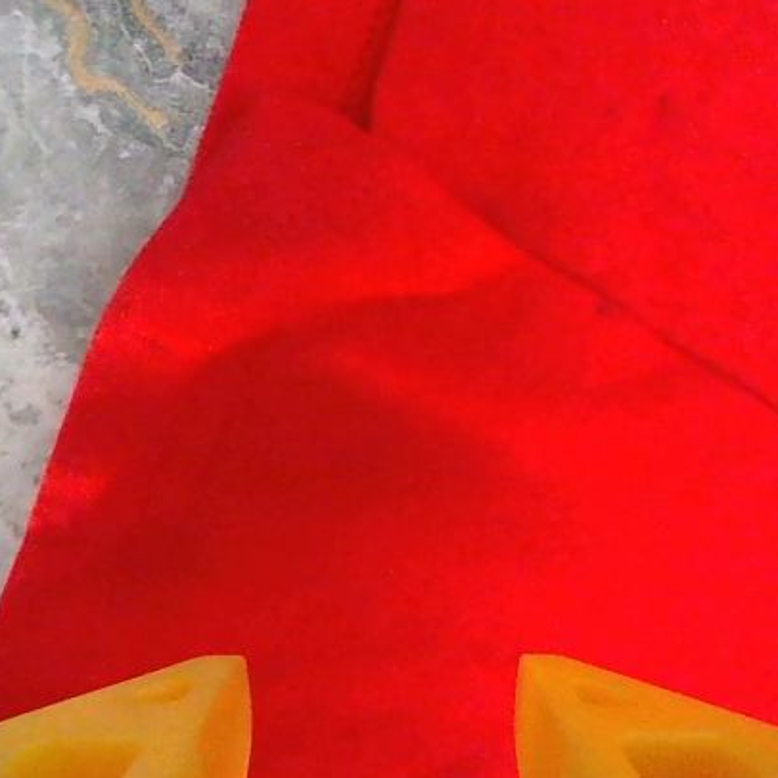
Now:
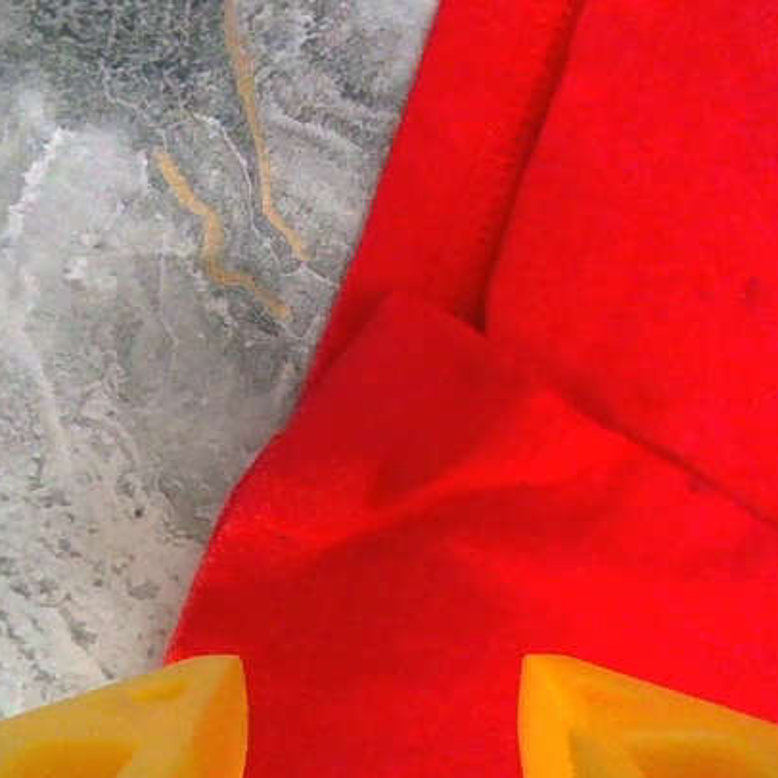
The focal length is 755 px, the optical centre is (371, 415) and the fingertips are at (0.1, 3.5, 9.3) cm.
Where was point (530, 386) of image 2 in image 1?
[427, 191]
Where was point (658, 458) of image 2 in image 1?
[565, 279]
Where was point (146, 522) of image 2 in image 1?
[24, 342]
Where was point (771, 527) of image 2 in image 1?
[685, 356]
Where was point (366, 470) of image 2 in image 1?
[249, 278]
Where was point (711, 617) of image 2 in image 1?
[627, 449]
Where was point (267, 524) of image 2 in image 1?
[144, 335]
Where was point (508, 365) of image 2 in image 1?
[402, 170]
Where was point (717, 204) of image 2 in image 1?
[623, 14]
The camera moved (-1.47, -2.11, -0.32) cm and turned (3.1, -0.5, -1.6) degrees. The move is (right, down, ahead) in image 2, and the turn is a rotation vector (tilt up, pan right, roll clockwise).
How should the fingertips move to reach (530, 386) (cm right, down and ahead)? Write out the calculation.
In image 1: (427, 191)
Lens distortion: small
Without the rotation = (427, 191) rotated by (-3.1, 0.5, 1.6) degrees = (438, 236)
Disparity in y = 236 − 386 = -150 px
Pixels from centre = 236 − 415 = -179 px
Depth = (focal length × move down − pixels from centre × move ahead) ÷ disparity = (755 × (-2.11) − (-179) × (-0.32)) ÷ (-150) = (-1593.05 − 57.28) ÷ (-150) = -1650.33 ÷ (-150) = 11.0 cm
Right of the camera = (x − centre x) × depth ÷ focal length = (530 − 371) × 11.0 ÷ 755 = 2.3 cm
Down from the camera = (y − centre y) × depth ÷ focal length = (386 − 415) × 11.0 ÷ 755 = -0.4 cm
Offset = (right, down, depth) − fingertips = (2.3, -0.4, 11.0) − (0.1, 3.5, 9.3) = (2.2, -3.9, 1.7) cm
Between the fingers? no
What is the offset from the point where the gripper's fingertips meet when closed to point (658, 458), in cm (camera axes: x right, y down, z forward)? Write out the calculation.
In image 1: (565, 279)
Lens distortion: small
Without the rotation = (565, 279) rotated by (-3.1, 0.5, 1.6) degrees = (574, 326)
Disparity in y = 326 − 458 = -132 px
Pixels from centre = 326 − 415 = -89 px
Depth = (focal length × move down − pixels from centre × move ahead) ÷ disparity = (755 × (-2.11) − (-89) × (-0.32)) ÷ (-132) = (-1593.05 − 28.48) ÷ (-132) = -1621.53 ÷ (-132) = 12.3 cm
Right of the camera = (x − centre x) × depth ÷ focal length = (658 − 371) × 12.3 ÷ 755 = 4.7 cm
Down from the camera = (y − centre y) × depth ÷ focal length = (458 − 415) × 12.3 ÷ 755 = 0.7 cm
Offset = (right, down, depth) − fingertips = (4.7, 0.7, 12.3) − (0.1, 3.5, 9.3) = (4.6, -2.8, 3.0) cm
Between the fingers? no
